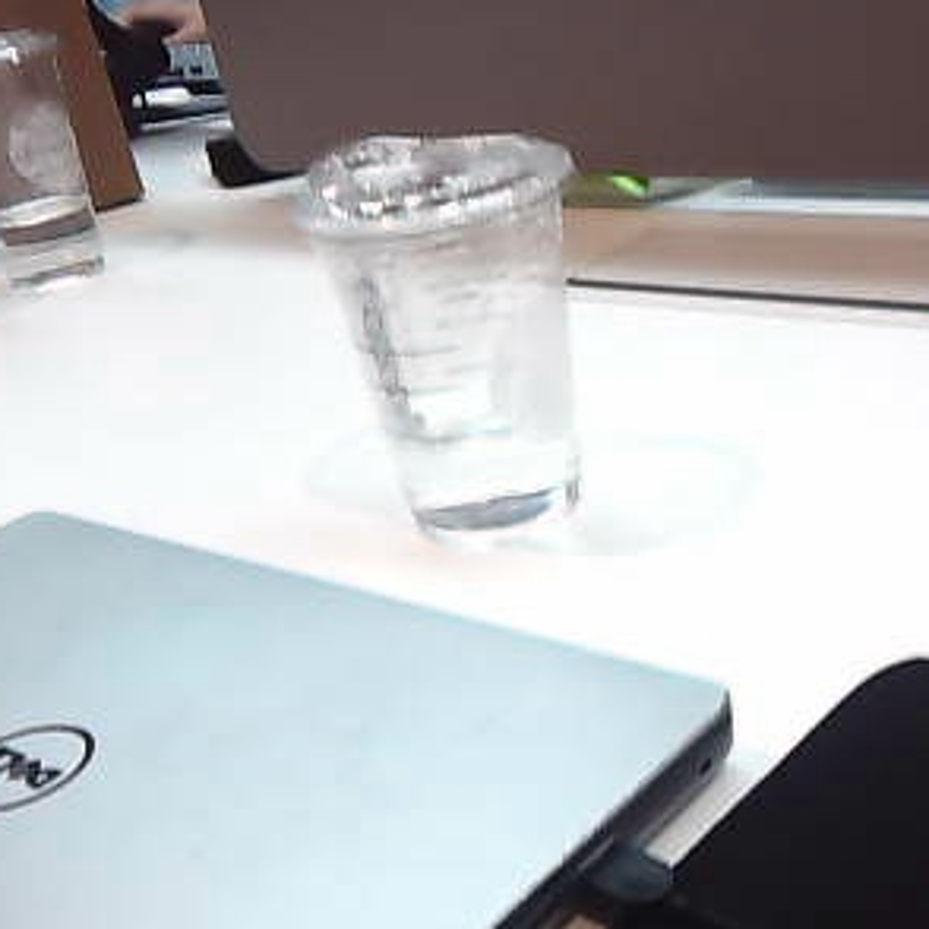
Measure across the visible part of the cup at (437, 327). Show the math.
Actual span ~ 13.5 cm
Endpoints: (433, 139), (442, 534)
Span in the image = sqrt((442 - 433)**2 + (534 - 139)**2) = 395 px
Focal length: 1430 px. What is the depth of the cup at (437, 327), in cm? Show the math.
Distance = focal length * actual span / span in the image = 1430 * 13.5 / 395 = 48.9 cm
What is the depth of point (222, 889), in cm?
33.1
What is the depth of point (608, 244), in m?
0.83
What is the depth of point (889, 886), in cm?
31.4
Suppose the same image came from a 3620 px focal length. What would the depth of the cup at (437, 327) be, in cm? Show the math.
Distance = focal length * actual span / span in the image = 3620 * 13.5 / 395 = 123.7 cm
